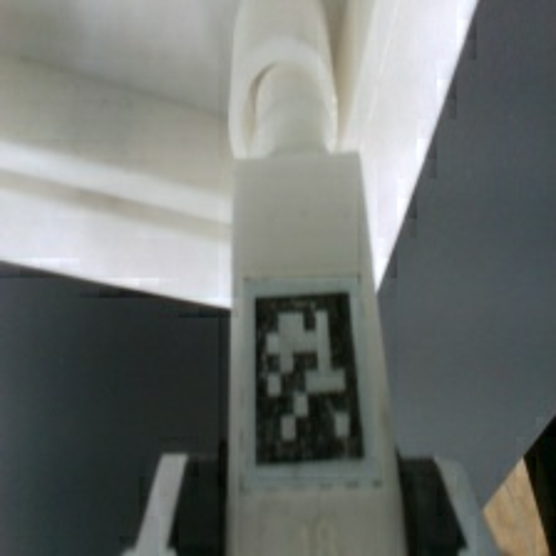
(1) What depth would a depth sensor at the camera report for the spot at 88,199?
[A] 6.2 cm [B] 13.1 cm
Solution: B
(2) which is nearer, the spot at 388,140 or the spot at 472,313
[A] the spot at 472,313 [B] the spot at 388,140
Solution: B
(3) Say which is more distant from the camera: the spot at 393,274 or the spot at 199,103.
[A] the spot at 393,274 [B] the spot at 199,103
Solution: A
